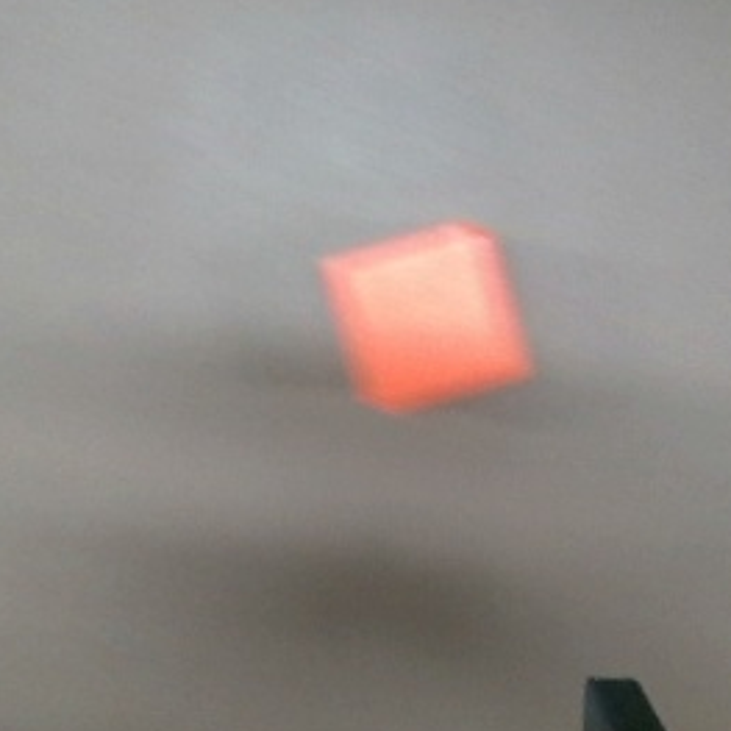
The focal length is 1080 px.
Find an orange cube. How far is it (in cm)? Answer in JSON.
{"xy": [423, 307], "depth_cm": 34.0}
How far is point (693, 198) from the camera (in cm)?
37.8
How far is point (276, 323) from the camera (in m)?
0.39
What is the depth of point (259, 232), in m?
0.39
